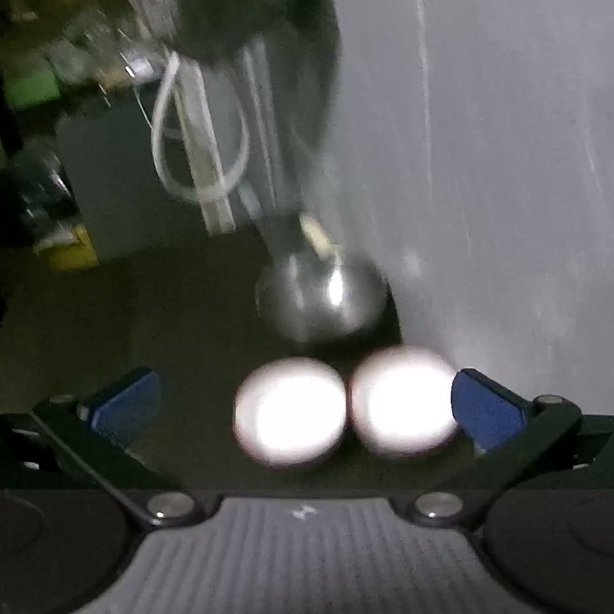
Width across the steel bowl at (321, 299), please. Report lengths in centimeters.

13.1 cm

